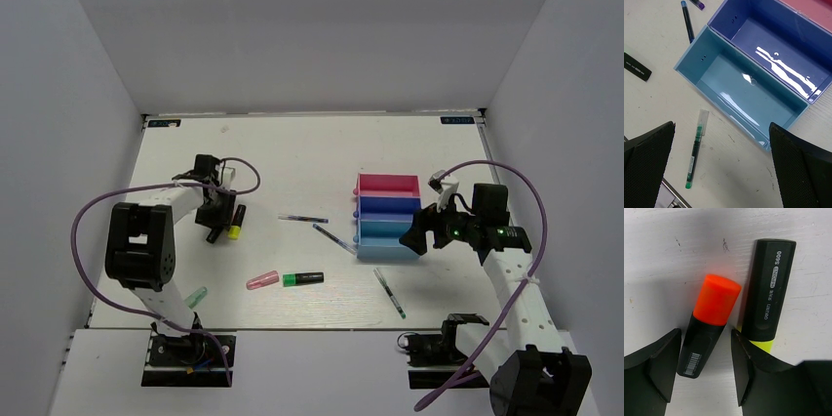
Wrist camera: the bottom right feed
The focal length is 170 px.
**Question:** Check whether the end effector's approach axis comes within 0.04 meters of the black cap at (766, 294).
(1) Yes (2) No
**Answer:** 2

